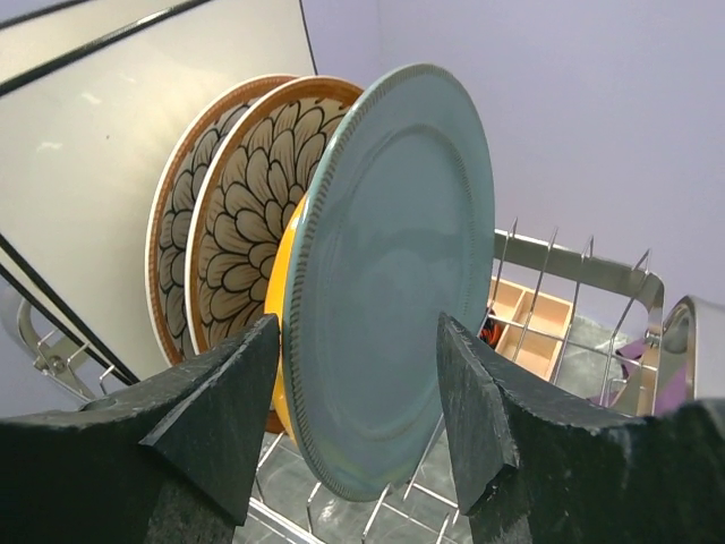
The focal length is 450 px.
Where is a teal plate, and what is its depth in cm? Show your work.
Position in the image: (393, 246)
Opposite edges: (346, 499), (429, 65)
Size in the image = √((429 - 346)² + (499 - 65)²) = 442 px
Physical size ≈ 19.8 cm
Depth = focal length × physical size / size in the image = 450 × 19.8 / 442 = 20.2 cm
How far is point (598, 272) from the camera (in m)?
0.315
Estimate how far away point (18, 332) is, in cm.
28.7
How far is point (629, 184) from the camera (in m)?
0.577
